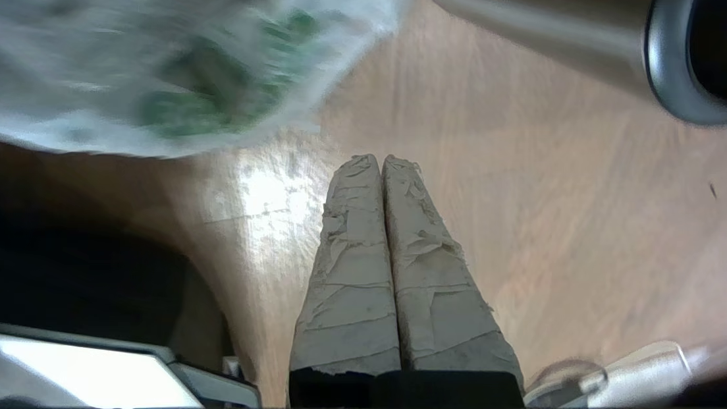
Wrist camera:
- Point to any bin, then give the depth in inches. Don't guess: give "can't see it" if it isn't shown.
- (545,22), 12.3 inches
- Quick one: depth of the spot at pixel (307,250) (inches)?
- 25.4 inches
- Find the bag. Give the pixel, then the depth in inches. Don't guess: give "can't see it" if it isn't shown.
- (151,54), 7.4 inches
